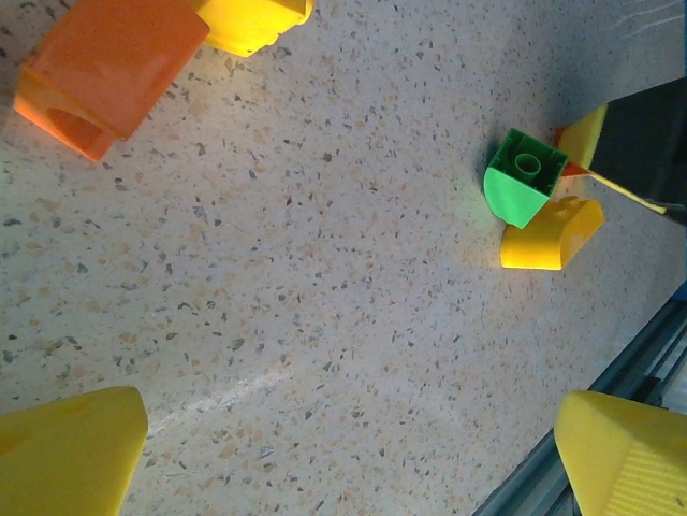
Q1. Identify whichever of the spot at (451,181) and the spot at (659,29) lies farther from the camera.
A1. The farther one is the spot at (659,29).

Q2. please estimate depth for the spot at (674,145)
Answer in inches.
A2. It's 7.8 in away.

Q3. From the camera, how far is the spot at (422,141) in inches?
A3. Roughly 7.2 in from the viewpoint.

